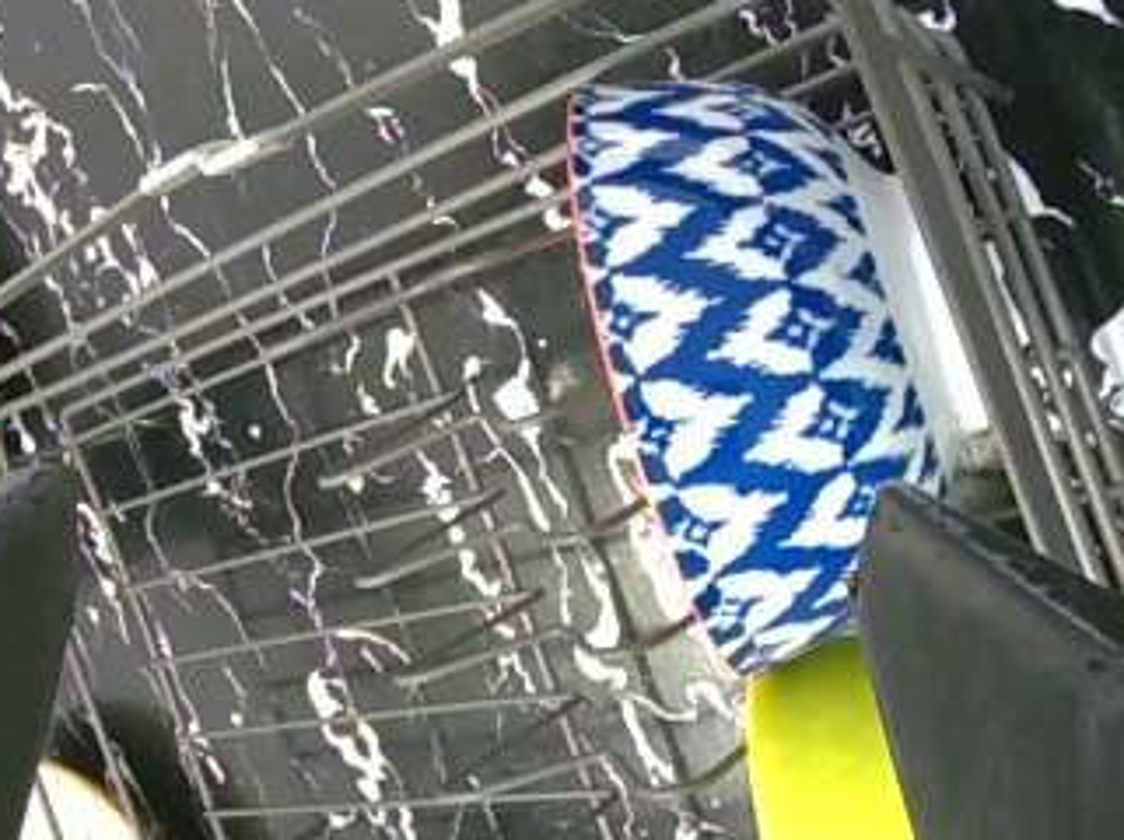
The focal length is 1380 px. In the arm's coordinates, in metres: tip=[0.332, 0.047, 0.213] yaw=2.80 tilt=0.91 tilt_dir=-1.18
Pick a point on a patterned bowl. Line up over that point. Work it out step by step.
Patterned bowl: pixel (772, 411)
Where the gripper would land: (816, 347)
Gap right in the picture: about -0.003 m
Gap up in the picture: about -0.010 m
Picture right, in the arm's axes = (cos(yaw), sin(yaw)) = (cos(2.80), sin(2.80)) = (-0.942, 0.335)
Picture up, in the arm's axes = (-sin(yaw), cos(yaw)) = (-0.335, -0.942)
Move = gap right * picture right + gap up * picture up = -0.003 * (-0.942, 0.335) + (-0.010) * (-0.335, -0.942) = (0.006, 0.008) m
Target = tip + move = (0.332, 0.047) + (0.006, 0.008) = (0.338, 0.055) m
Length of the move = sqrt(0.006^2 + 0.008^2) = 0.010 m
Lined up already (within 0.02 m)? 0.010 < 0.02, so yes
